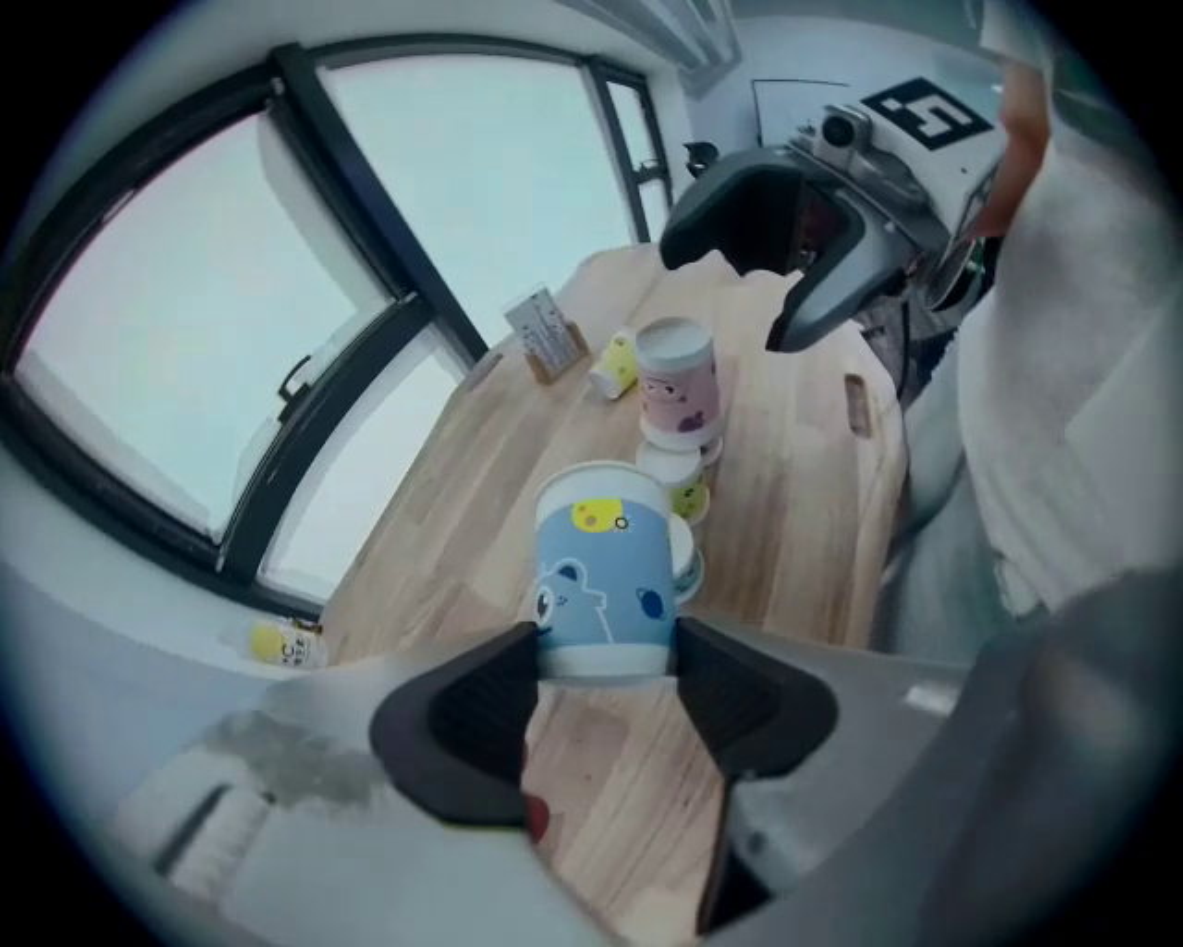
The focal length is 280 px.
<question>How wide is the blue cup at (607, 565), for grasping purposes?</question>
<answer>About 0.042 m</answer>
<question>How far is the pink cup at (677, 378) from me, looking through this camera?</question>
<answer>About 0.174 m</answer>
<question>What is the distance between the camera and the yellow-green cup at (688, 491)?</question>
<answer>About 0.224 m</answer>
<question>depth from camera for the blue cup at (607, 565)</question>
<answer>About 0.075 m</answer>
<question>The blue cup at (607, 565) is how far from the pink cup at (677, 378)?</question>
<answer>About 0.143 m</answer>
